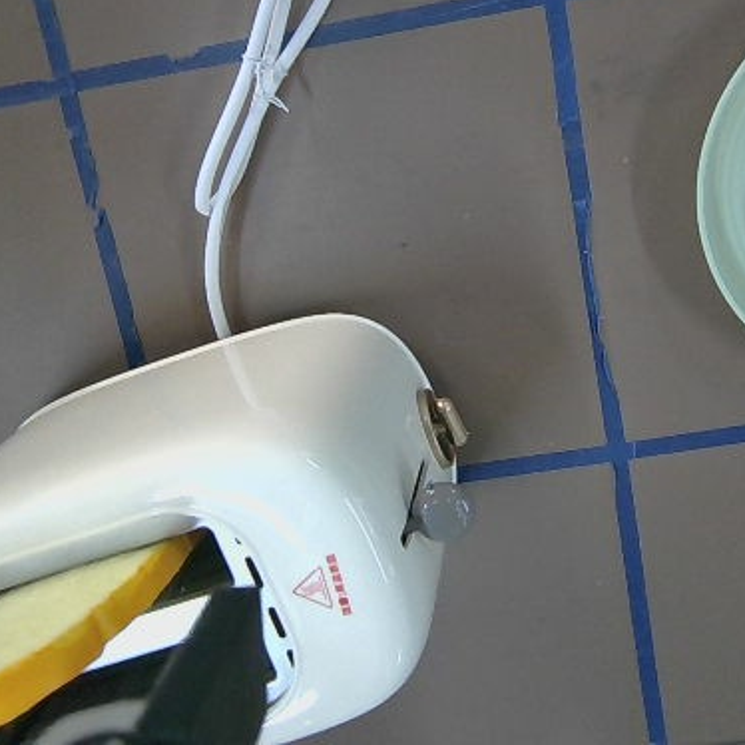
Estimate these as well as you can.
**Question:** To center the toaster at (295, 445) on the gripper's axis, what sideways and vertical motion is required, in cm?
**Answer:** Shift 7.6 centimeters to the left and 2.7 centimeters down.

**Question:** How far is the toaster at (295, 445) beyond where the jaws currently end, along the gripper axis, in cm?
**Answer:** 17.5 centimeters or so.

